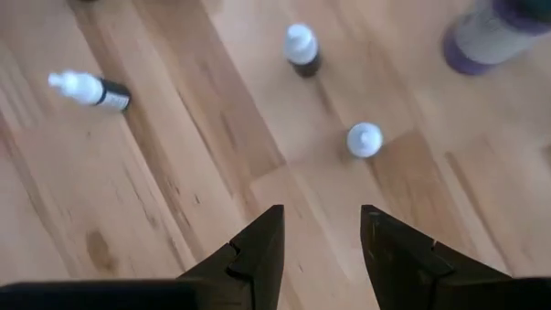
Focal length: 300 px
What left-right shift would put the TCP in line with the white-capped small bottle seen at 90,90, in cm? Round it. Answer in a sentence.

The side offset from the fingertips to the white-capped small bottle seen at 90,90 works out to 13 cm left.

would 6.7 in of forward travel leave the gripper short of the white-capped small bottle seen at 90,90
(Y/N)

N

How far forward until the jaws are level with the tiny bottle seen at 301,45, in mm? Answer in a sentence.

The approach-axis offset between the TCP and the tiny bottle seen at 301,45 is 61 mm.

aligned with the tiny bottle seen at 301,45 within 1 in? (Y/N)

N

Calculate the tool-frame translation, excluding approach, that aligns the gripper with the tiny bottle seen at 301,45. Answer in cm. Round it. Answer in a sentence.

The in-plane displacement from the gripper axis to the tiny bottle seen at 301,45 amounts to 1 cm left and 6 cm up.

